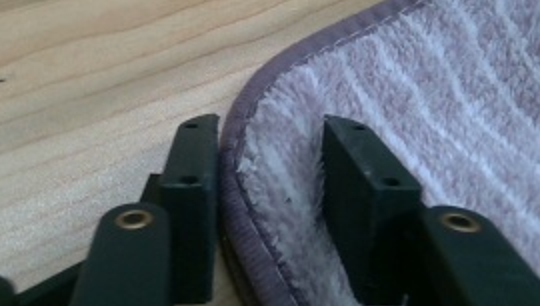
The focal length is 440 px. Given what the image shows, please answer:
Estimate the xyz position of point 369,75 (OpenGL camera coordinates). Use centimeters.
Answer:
(2.7, 2.2, -12.1)

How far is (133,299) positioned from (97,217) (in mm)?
52

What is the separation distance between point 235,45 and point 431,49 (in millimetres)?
58

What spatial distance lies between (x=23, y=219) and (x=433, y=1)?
12.5 cm

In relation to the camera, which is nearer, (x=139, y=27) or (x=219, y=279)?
(x=219, y=279)

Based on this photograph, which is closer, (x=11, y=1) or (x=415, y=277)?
(x=415, y=277)

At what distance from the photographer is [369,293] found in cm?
8.0

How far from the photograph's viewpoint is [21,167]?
0.101 metres

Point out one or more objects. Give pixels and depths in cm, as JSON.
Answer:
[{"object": "towel", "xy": [505, 107], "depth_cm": 13.2}]

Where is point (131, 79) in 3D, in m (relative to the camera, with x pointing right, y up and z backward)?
(-0.040, 0.021, -0.121)

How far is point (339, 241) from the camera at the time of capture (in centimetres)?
8.8

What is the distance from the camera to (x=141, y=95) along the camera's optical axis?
12.0 centimetres

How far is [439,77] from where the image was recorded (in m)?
0.127

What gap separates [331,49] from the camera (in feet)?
0.392

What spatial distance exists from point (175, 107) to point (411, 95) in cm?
6.6

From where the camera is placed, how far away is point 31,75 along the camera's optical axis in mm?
113

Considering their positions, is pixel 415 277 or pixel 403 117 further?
pixel 403 117

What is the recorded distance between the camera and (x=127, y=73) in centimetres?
12.2
